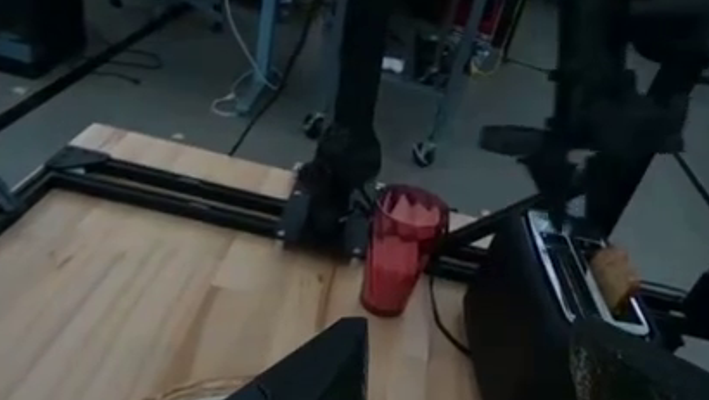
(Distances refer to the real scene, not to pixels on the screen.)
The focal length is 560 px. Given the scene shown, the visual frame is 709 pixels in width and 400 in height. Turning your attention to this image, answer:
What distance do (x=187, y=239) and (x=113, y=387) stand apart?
0.802 ft

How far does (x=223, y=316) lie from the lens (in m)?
0.669

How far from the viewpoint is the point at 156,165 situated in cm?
89.2

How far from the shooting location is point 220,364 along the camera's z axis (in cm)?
61.0

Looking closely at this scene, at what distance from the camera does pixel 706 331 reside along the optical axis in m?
0.805

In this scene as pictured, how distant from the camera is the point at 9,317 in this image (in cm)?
61.5

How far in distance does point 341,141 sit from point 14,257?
0.400 m

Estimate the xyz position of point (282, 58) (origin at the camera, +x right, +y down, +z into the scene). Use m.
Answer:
(-0.419, -0.850, 3.551)

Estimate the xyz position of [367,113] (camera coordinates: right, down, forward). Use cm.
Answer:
(1.8, -10.5, 70.3)

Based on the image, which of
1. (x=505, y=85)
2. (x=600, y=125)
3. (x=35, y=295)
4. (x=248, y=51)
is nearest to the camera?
(x=600, y=125)

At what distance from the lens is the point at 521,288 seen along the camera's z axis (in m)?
0.575

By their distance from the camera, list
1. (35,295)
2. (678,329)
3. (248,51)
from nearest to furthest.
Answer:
(35,295), (678,329), (248,51)

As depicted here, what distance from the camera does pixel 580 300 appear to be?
53.4cm

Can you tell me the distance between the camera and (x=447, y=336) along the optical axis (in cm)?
70.7

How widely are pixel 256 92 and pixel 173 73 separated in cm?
44.7

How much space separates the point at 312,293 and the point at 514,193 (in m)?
2.356

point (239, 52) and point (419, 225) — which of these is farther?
point (239, 52)

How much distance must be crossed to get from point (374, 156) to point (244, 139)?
2.103 meters

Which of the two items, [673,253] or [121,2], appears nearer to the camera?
[673,253]

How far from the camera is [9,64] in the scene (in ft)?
9.386

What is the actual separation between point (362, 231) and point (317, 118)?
2281 mm

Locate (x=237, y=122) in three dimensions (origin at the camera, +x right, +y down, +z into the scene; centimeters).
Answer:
(-56.5, -37.9, 290.8)
